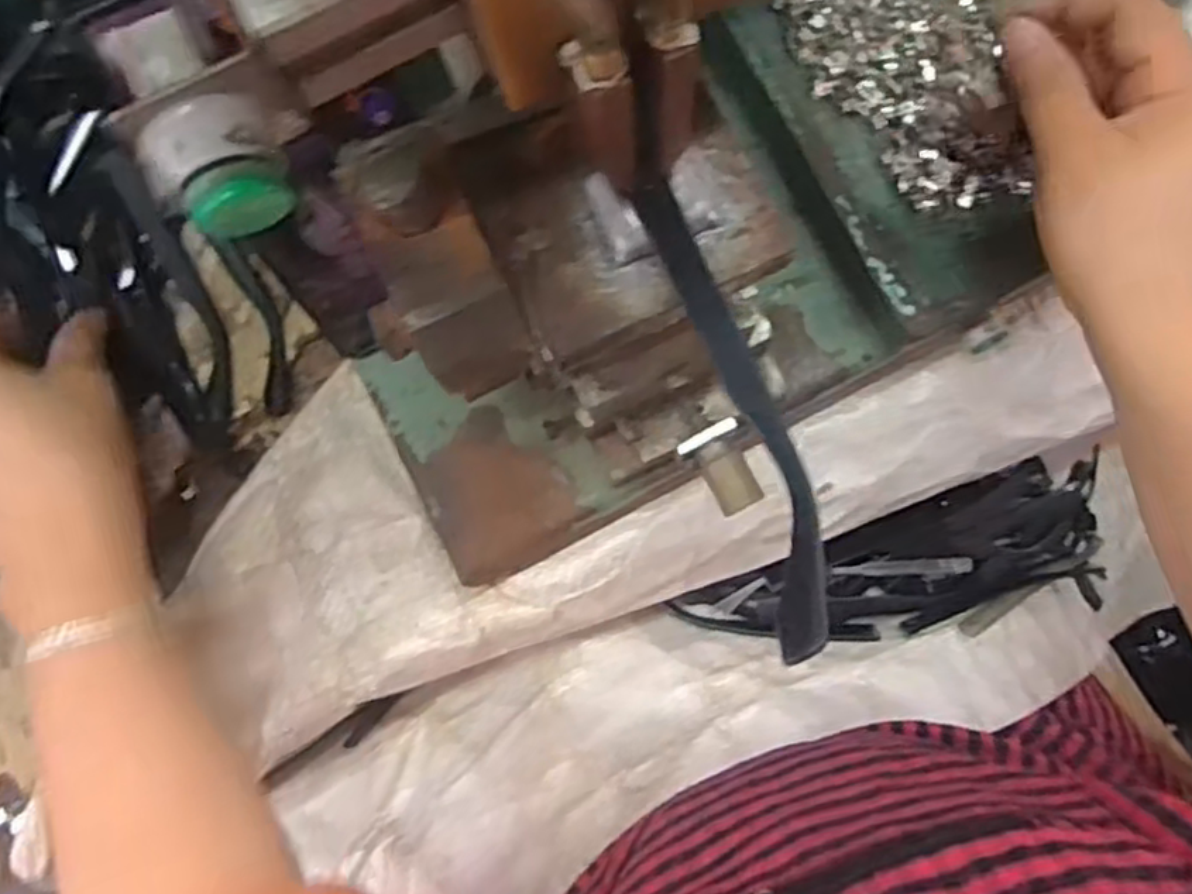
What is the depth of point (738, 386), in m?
0.23
